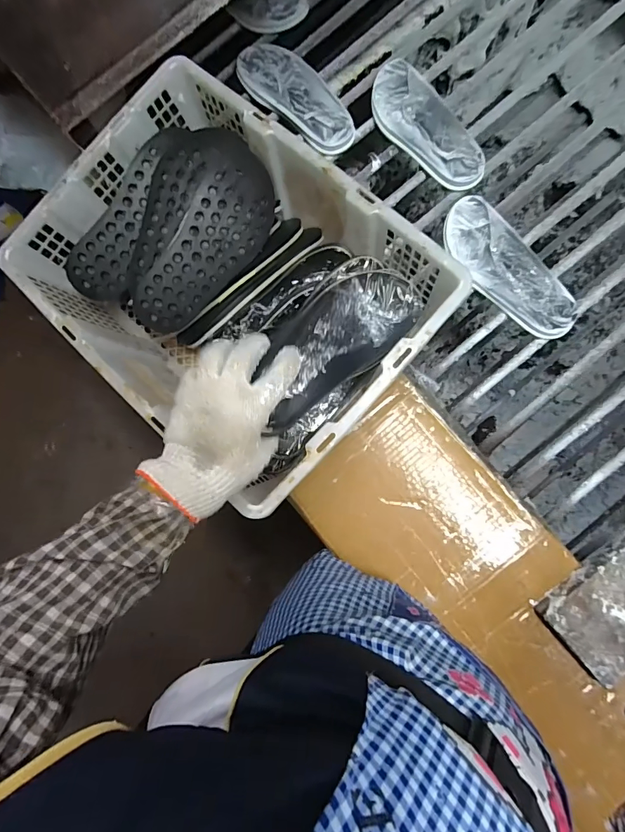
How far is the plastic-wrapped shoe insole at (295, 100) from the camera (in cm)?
72.0
